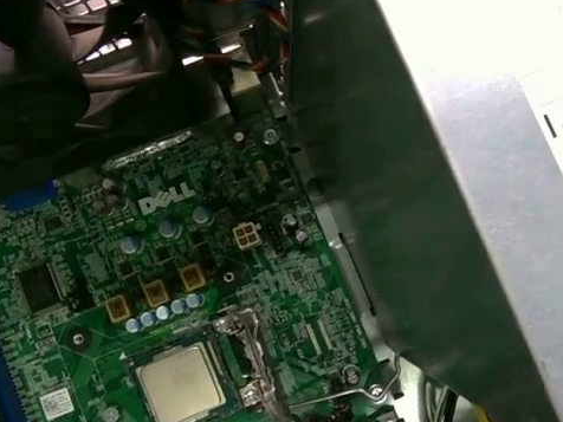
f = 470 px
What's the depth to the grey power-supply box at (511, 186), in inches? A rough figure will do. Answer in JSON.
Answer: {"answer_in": 3}
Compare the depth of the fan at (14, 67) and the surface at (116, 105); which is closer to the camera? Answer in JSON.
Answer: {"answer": "fan at (14, 67)"}
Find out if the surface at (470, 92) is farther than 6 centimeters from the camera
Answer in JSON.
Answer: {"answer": true}
